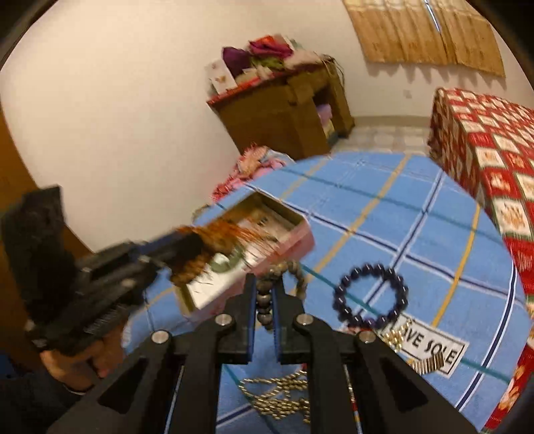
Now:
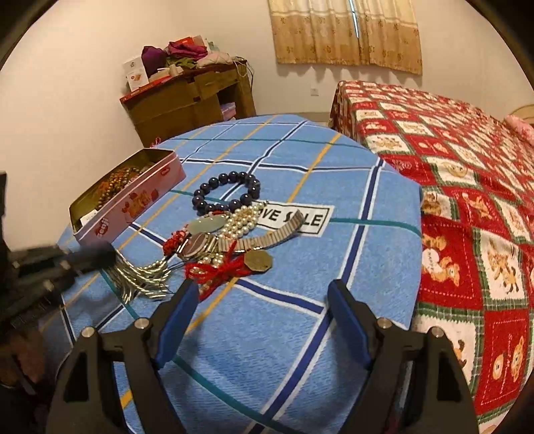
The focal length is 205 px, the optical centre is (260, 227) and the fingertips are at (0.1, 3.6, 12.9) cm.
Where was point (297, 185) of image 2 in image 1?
[443, 302]
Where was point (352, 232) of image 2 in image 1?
[471, 379]
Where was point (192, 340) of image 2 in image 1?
out of view
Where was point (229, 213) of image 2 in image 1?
[376, 331]
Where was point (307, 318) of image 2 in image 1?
out of view
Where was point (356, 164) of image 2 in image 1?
[497, 282]
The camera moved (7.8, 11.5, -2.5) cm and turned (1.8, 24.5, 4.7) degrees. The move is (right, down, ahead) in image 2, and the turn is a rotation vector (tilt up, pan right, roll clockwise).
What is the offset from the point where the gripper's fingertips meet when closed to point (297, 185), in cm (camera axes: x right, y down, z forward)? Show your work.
In image 1: (443, 302)
Lens distortion: too large to triangulate
Estimated depth ≈ 22.0 cm
Right of the camera ≈ 4.1 cm
Down from the camera ≈ -4.7 cm
Offset = (right, down, depth) − fingertips = (4.1, -4.7, 22.0) − (0.1, 3.6, 12.9) = (4.0, -8.3, 9.1) cm
Is that point where the fingertips would close? no
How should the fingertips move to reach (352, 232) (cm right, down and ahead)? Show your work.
In image 1: (471, 379)
Lens distortion: too large to triangulate
Estimated depth ≈ 15.0 cm
Right of the camera ≈ 7.3 cm
Down from the camera ≈ 0.4 cm
Offset = (right, down, depth) − fingertips = (7.3, 0.4, 15.0) − (0.1, 3.6, 12.9) = (7.2, -3.2, 2.1) cm
Is that point where the fingertips would close? no
